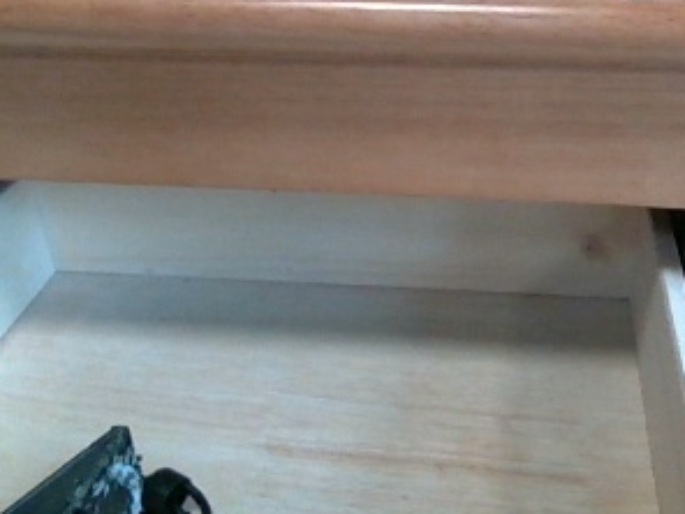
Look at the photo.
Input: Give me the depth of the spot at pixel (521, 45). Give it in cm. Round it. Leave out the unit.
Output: 33
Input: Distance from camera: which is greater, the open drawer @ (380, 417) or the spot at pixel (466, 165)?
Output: open drawer @ (380, 417)
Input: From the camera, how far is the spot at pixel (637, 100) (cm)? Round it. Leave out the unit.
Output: 35
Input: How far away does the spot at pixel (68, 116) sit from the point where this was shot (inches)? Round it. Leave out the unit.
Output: 16
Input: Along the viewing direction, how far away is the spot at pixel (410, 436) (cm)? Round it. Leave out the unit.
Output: 42
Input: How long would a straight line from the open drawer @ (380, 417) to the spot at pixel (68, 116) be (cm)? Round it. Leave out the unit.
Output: 19
